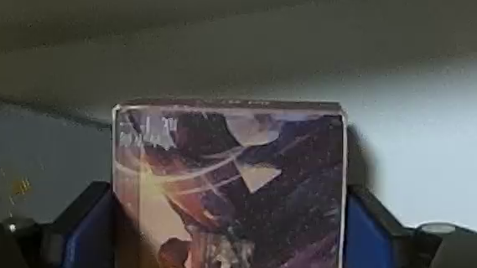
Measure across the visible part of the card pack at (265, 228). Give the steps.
Real size ~ 4.7 cm
Opposite edges: (117, 228), (345, 228)
Apparent size = 345 - 117 = 228 px
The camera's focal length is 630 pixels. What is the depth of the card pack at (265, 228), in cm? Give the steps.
Depth = focal length * real size / apparent size = 630 * 4.7 / 228 = 13.0 cm
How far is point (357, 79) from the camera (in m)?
0.180
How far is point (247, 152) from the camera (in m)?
0.125
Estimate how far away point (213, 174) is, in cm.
12.6
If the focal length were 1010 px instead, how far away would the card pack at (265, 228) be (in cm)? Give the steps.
Depth = focal length * real size / apparent size = 1010 * 4.7 / 228 = 20.8 cm
